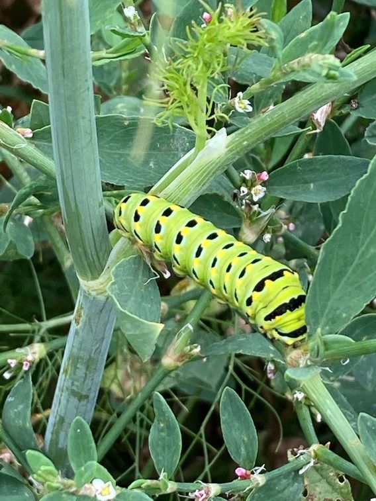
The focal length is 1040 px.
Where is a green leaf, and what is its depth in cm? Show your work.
Pixel: (126, 151)
Opposite edges: (32, 139), (190, 149)
Apparent span = sqrt((190 - 32)^2 + (149 - 139)^2) = 158 px
Physical span ≈ 3.0 cm
Depth = focal length * physical span / apparent span = 1040 * 3.0 / 158 = 19.7 cm
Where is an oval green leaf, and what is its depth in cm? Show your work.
Pixel: (318, 177)
Opposite edges: (267, 186), (367, 168)
Apparent span = sqrt((367 - 267)^2 + (186 - 168)^2) = 102 px
Physical span ≈ 2.0 cm
Depth = focal length * physical span / apparent span = 1040 * 2.0 / 102 = 20.4 cm
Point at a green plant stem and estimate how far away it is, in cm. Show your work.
Pixel: (252, 483)
Opposite edges: (178, 491), (310, 459)
Apparent span = sqrt((310 - 178)^2 + (491 - 459)^2) = 136 px
Physical span ≈ 2.6 cm
Depth = focal length * physical span / apparent span = 1040 * 2.6 / 136 = 19.9 cm
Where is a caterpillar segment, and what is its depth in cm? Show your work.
Pixel: (218, 263)
Opposite edges: (122, 200), (305, 324)
Apparent span = sqrt((305 - 122)^2 + (324 - 200)^2) = 221 px
Physical span ≈ 4.1 cm
Depth = focal length * physical span / apparent span = 1040 * 4.1 / 221 = 19.3 cm
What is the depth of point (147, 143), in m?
0.198
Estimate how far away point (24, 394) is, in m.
0.205
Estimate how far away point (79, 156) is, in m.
0.172
